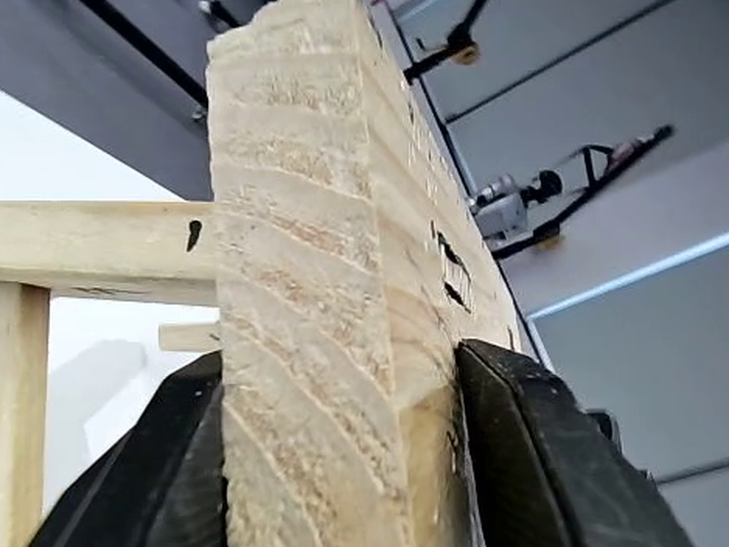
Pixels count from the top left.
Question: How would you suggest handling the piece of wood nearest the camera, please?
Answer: Keep a firm, even grip on both sides and move it slowly so it doesn't knock into anything nearby.

Question: What is the direct line distance between the crossbar at column 36, row 244 and the board at column 316, row 375? A rough figure will do.
Answer: Approx. 9 cm.

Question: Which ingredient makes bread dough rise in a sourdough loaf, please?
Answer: A sourdough starter

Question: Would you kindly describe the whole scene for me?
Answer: A close view shows the grainy end of a pale wooden piece between two black jaws. More pale wooden bars are joined together on the left against a bright white background. Behind, on the right, there are grey surfaces and some dark rods with fittings attached.

Question: What's the distance from my viewpoint to the board at column 316, row 375? A rough figure will do.
Answer: Approx. 7 cm.

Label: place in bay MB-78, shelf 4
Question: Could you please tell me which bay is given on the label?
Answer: Bay MB-78

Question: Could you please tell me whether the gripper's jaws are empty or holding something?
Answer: The jaws are closed around a piece of pale wood.

